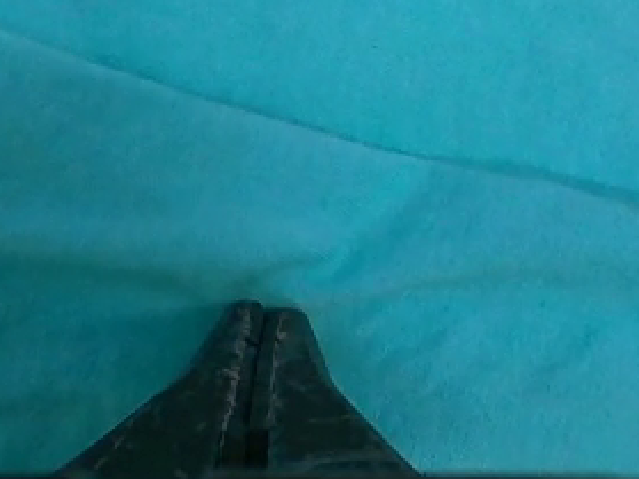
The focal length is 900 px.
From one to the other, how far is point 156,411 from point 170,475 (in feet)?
0.063

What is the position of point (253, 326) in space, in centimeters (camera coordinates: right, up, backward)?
(-1.0, -1.3, -13.3)

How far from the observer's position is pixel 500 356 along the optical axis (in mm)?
157

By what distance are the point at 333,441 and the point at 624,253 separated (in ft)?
0.289

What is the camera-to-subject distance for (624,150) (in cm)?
16.1

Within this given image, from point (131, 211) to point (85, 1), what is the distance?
3.6 centimetres

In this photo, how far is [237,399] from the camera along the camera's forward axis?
103 millimetres

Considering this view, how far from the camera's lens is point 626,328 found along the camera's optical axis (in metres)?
0.161

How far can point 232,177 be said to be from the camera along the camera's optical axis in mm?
149

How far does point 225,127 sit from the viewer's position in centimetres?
14.8

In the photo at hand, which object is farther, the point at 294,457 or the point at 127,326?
the point at 127,326

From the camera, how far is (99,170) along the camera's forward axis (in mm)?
145

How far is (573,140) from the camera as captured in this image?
0.524 ft

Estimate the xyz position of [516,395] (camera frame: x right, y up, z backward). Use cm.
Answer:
(3.4, -2.7, -15.6)

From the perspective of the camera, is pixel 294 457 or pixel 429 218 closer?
pixel 294 457

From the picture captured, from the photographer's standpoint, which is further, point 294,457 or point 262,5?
point 262,5

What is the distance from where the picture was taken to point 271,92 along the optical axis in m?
0.152

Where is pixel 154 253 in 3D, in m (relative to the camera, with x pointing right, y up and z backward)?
(-0.027, -0.002, -0.147)

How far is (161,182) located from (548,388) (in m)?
0.075

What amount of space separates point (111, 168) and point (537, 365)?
0.262 ft
